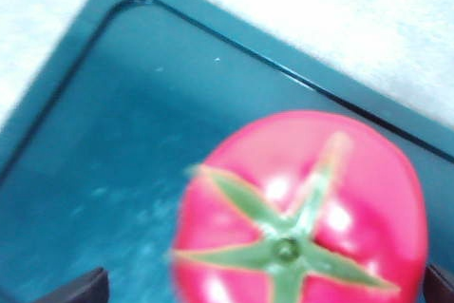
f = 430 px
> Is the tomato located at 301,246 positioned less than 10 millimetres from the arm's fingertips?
no
